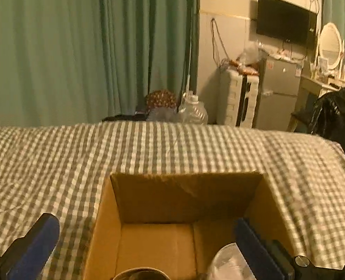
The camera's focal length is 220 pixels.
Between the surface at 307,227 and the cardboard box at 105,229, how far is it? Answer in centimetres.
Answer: 33.3
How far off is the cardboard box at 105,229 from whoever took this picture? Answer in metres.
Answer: 0.230
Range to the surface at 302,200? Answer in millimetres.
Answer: 356
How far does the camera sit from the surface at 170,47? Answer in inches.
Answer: 80.7
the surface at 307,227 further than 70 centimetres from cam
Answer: no
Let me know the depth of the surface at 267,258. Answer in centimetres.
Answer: 7.2
